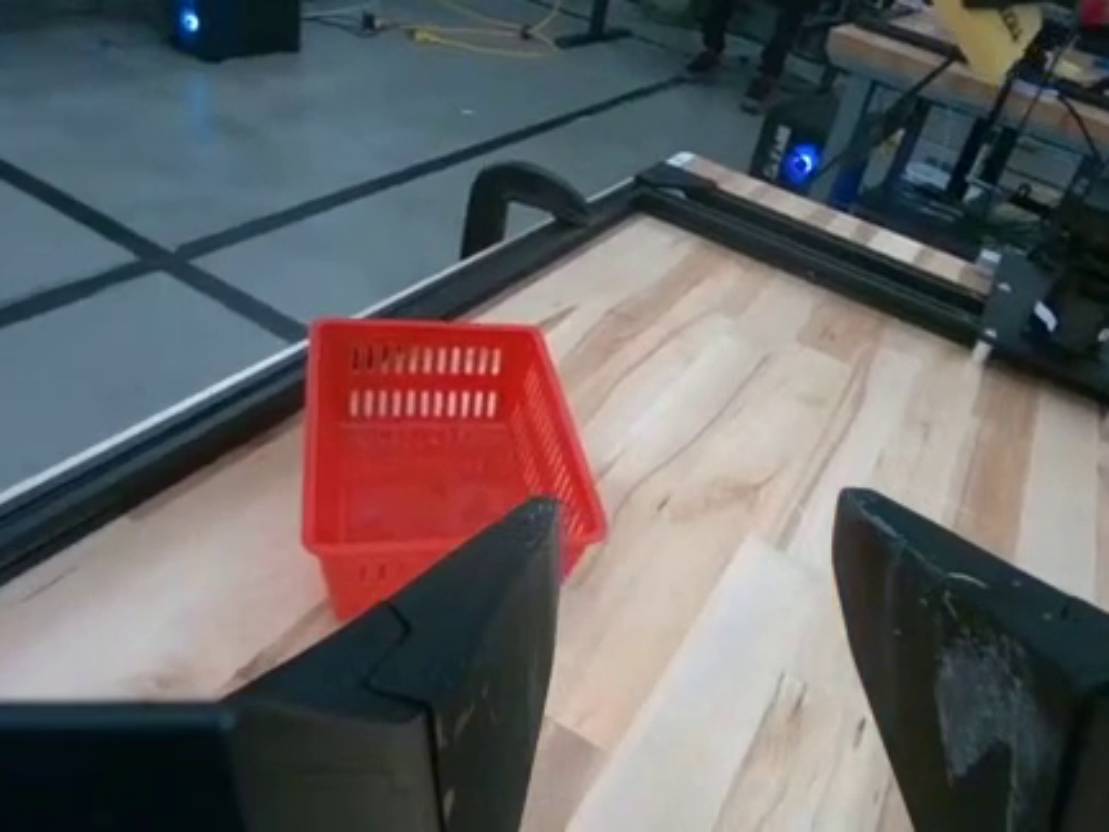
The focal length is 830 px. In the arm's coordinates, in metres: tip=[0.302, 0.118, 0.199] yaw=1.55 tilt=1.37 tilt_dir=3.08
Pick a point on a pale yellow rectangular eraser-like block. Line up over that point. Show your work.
Pale yellow rectangular eraser-like block: at (994, 34)
Where the gripper would land: below the picture
Gap right in the picture ≈ 0.089 m
Gap up in the picture ≈ 0.181 m
Picture right, in the arm's axes = (cos(yaw), sin(yaw)) = (cos(1.55), sin(1.55)) = (0.021, 1.000)
Picture up, in the arm's axes = (-sin(yaw), cos(yaw)) = (-1.000, 0.021)
Move = gap right × picture right + gap up × picture up = 0.089 × (0.021, 1.000) + 0.181 × (-1.000, 0.021) = (-0.179, 0.093) m
Target = tip + move = (0.302, 0.118) + (-0.179, 0.093) = (0.123, 0.211) m
Length of the move = √((-0.179)² + 0.093²) = 0.202 m
Lined up before the move (within 0.02 m)? 0.202 ≥ 0.02, so no
